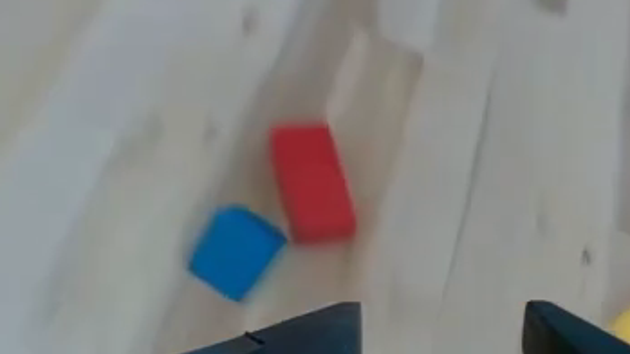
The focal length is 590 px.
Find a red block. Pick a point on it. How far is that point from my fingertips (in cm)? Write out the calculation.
Where the fingertips would meet: pixel (444, 331), depth ~ 11.0 cm
Red block: pixel (305, 159), depth ~ 29.4 cm
Forward = object depth - fingertip depth = 29.4 - 11.0 = 18.4 cm
Right of the fingertips ~ -5.2 cm
Down from the fingertips ~ -5.3 cm
Total distance = sqrt(forward**2 + right**2 + down**2) = sqrt(18.4**2 + (-5.2)**2 + (-5.3)**2) = 19.8 cm
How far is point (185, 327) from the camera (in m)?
0.259
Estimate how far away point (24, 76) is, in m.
0.286
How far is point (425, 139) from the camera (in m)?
0.336
